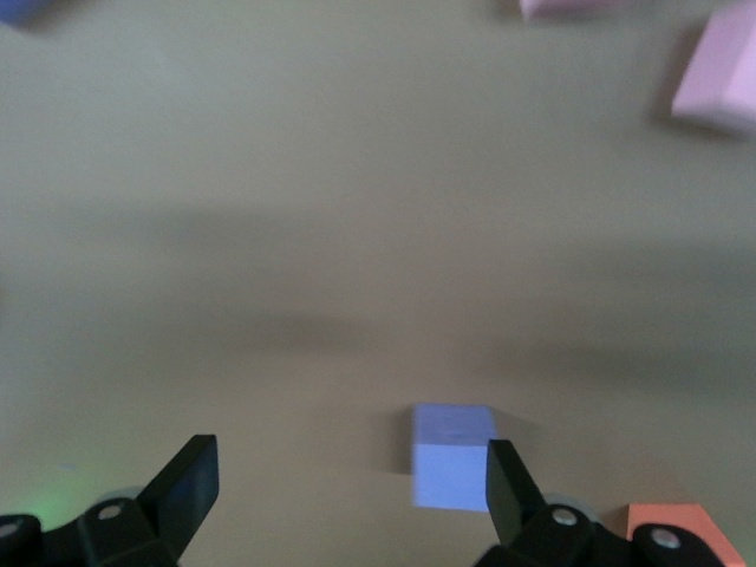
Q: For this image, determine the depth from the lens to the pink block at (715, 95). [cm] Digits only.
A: 28
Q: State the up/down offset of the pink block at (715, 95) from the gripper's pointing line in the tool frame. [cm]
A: 17 up
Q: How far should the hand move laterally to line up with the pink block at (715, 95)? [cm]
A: 22 right
